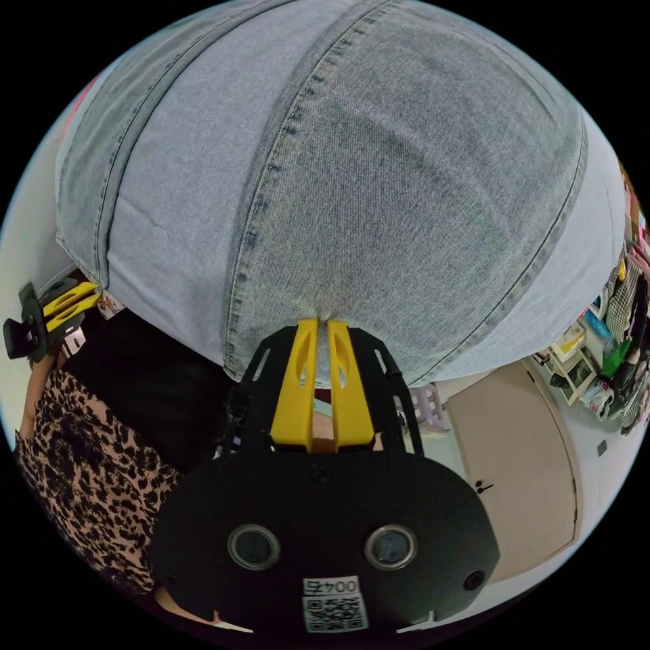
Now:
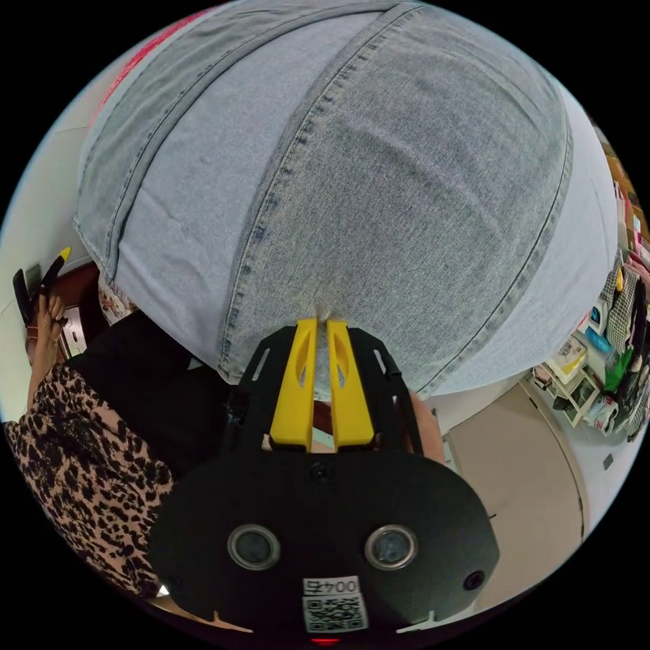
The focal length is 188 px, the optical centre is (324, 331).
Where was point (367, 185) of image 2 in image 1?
[368, 181]
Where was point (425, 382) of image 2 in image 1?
[424, 372]
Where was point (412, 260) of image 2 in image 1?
[415, 261]
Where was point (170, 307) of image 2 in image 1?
[168, 314]
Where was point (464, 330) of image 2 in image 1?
[464, 325]
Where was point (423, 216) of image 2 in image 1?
[429, 215]
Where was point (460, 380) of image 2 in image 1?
[458, 368]
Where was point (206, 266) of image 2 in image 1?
[199, 273]
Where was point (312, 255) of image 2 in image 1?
[310, 259]
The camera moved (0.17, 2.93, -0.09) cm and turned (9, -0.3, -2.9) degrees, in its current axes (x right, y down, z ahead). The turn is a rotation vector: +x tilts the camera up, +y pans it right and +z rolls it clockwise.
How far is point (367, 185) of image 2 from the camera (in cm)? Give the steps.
In image 1: (368, 181)
Lens distortion: too large to triangulate
Estimated depth ≈ 11.7 cm
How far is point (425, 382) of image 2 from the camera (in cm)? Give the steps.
In image 1: (424, 372)
Lens distortion: too large to triangulate
Estimated depth ≈ 20.8 cm
